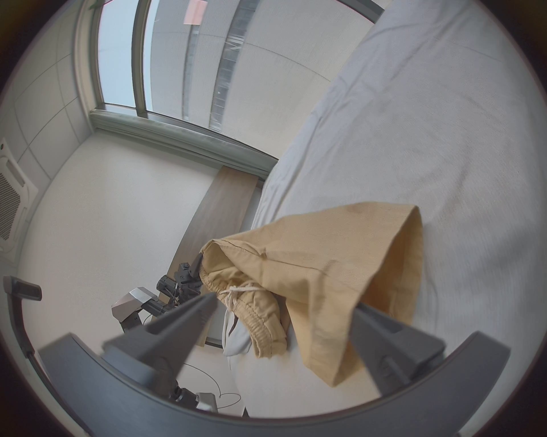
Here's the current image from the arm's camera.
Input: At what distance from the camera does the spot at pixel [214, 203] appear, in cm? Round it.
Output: The camera is 120 centimeters from the spot at pixel [214, 203].
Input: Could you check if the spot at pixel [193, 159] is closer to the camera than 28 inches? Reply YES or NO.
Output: NO
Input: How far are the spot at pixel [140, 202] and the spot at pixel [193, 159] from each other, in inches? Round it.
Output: 27 inches
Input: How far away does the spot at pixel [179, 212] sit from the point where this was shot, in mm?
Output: The depth is 1129 millimeters.
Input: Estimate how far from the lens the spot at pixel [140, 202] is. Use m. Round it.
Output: Around 1.02 meters.
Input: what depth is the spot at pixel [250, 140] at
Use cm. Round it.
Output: I'd estimate 129 centimeters.
